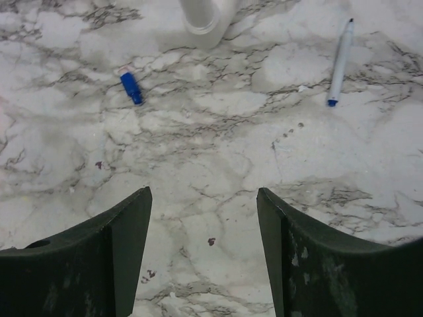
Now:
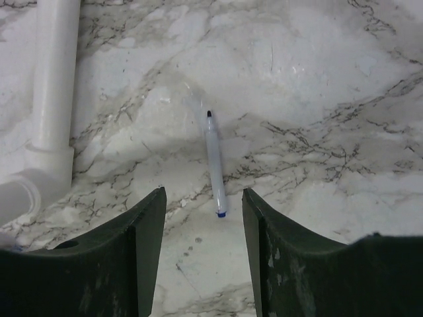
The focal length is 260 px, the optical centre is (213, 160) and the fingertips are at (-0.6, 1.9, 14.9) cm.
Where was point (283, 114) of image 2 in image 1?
[407, 39]
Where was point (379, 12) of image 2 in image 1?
out of view
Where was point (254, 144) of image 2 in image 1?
[376, 56]
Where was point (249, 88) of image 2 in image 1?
[386, 12]
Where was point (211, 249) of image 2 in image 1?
[309, 137]
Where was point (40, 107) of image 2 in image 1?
out of view
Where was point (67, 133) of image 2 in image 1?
out of view
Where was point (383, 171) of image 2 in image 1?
out of view
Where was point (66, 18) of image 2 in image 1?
out of view
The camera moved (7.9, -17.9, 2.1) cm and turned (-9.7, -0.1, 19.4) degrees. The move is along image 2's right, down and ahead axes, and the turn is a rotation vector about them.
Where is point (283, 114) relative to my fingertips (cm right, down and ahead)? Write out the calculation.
Match in image 1: (407, 39)
Lens distortion: small
With the camera's turn undone = (407, 39) rotated by (9.7, 0.1, -19.4) degrees = (366, -88)
Parallax in y = -88 - 114 = -202 px
Pixels from centre = -88 - 160 = -248 px
Depth = (focal length * move down - pixels from centre * move ahead) / parallax = (260 * (-17.9) - (-248) * 2.1) / (-202) = (-4654 - (-520.8)) / (-202) = -4133.2 / (-202) = 20.5 cm
Right of the camera = (x - centre x) * depth / focal length = (283 - 213) * 20.5 / 260 = 5.5 cm
Down from the camera = (y - centre y) * depth / focal length = (114 - 160) * 20.5 / 260 = -3.6 cm
Offset = (right, down, depth) - fingertips = (5.5, -3.6, 20.5) - (-0.6, 1.9, 14.9) = (6.1, -5.5, 5.6) cm
Between the fingers? no
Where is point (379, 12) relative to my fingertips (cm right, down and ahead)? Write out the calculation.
Match in image 1: out of view, so can't triangulate
Depth ~ 18.0 cm
Right of the camera ~ 11.6 cm
Down from the camera ~ -10.4 cm
Offset = (right, down, depth) - fingertips = (11.6, -10.4, 18.0) - (-0.6, 1.9, 14.9) = (12.2, -12.3, 3.1) cm
Between the fingers? no
